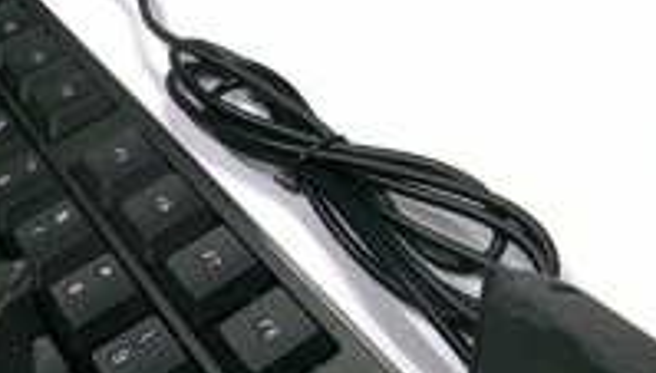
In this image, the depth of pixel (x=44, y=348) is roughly 12.5 cm.
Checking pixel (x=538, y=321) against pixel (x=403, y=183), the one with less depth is pixel (x=538, y=321).
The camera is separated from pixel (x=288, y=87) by 19.9 cm.
